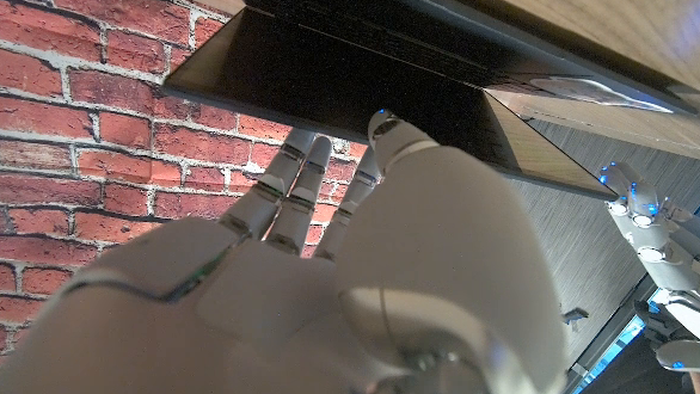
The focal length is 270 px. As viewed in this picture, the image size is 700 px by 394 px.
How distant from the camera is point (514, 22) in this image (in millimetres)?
131

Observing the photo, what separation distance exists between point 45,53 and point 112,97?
0.10 m

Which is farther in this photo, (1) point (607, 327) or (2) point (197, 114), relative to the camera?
(1) point (607, 327)

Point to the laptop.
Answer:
(350, 57)

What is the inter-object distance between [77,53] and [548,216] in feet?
6.46

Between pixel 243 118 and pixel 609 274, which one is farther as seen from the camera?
pixel 609 274

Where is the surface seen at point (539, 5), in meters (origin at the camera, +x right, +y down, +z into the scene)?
(0.081, -0.076, 0.117)

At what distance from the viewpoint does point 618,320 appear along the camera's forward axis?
5.174 feet

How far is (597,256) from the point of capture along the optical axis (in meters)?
1.54

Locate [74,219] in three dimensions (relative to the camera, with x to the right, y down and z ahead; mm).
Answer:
(-593, 44, 554)

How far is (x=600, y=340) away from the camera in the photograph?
1623mm

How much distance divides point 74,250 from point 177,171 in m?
0.28

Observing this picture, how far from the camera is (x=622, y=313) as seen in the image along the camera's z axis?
61.70 inches

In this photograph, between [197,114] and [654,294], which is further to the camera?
[654,294]

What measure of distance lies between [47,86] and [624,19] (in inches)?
28.88

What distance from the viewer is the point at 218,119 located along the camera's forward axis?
57.8 cm

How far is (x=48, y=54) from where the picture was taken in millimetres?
434

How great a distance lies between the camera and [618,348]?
160.7 cm
